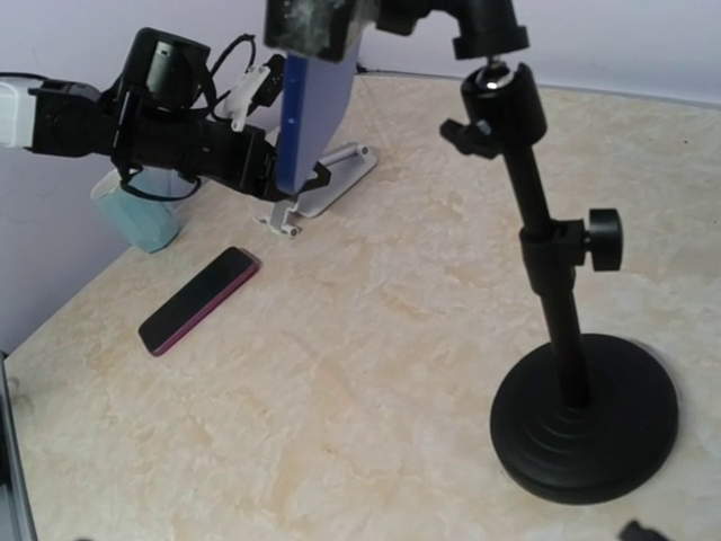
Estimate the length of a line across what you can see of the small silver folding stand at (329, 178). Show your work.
Actual size ≈ 14.6 cm
Edge pixels: (272, 229), (366, 147)
Apparent size = √((366 − 272)² + (229 − 147)²) = 125 px
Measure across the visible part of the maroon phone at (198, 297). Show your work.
Actual size ≈ 15.0 cm
Edge pixels: (145, 345), (249, 253)
Apparent size = √((249 − 145)² + (345 − 253)²) = 139 px
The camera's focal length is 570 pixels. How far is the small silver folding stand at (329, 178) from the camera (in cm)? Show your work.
Depth = focal length × actual size ÷ apparent size = 570 × 14.6 ÷ 125 = 66.6 cm
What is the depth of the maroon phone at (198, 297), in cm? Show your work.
Depth = focal length × actual size ÷ apparent size = 570 × 15.0 ÷ 139 = 61.5 cm
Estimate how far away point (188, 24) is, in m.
0.816
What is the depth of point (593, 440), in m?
0.298
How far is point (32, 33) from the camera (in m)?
0.690
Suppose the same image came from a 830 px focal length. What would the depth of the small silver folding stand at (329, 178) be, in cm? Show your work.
Depth = focal length × actual size ÷ apparent size = 830 × 14.6 ÷ 125 = 96.9 cm
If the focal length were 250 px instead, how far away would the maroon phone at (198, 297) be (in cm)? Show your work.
Depth = focal length × actual size ÷ apparent size = 250 × 15.0 ÷ 139 = 27.0 cm
